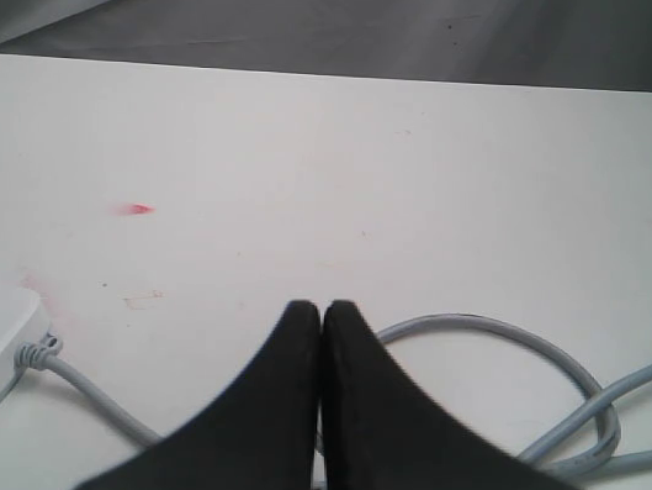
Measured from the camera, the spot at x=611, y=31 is 111.4 centimeters away.
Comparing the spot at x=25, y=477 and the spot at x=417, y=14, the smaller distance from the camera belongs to the spot at x=25, y=477.
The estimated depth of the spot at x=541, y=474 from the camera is 6.3 centimeters.
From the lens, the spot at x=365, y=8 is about 112.6 centimeters away.
